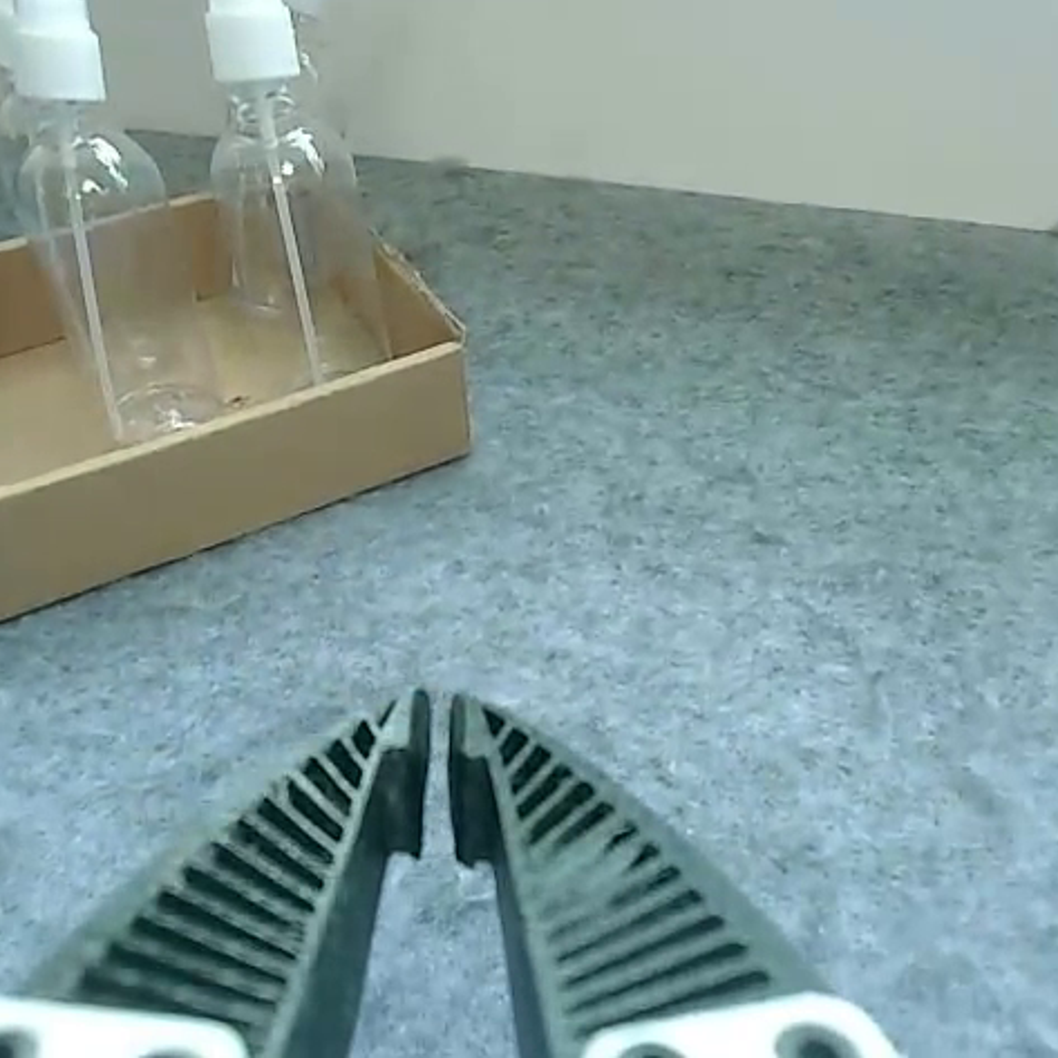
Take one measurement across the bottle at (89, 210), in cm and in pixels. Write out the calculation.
Physical size ≈ 4.1 cm
Opposite edges: (29, 235), (162, 182)
Size in the image = sqrt((162 - 29)^2 + (235 - 182)^2) = 143 px
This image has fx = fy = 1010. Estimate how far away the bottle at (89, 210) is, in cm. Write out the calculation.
Depth = focal length * physical size / size in the image = 1010 * 4.1 / 143 = 29.0 cm
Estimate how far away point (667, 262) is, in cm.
39.9
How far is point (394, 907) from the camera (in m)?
0.210
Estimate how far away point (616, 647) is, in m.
0.256
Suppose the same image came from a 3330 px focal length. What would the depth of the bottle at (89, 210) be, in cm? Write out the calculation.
Depth = focal length * physical size / size in the image = 3330 * 4.1 / 143 = 95.5 cm
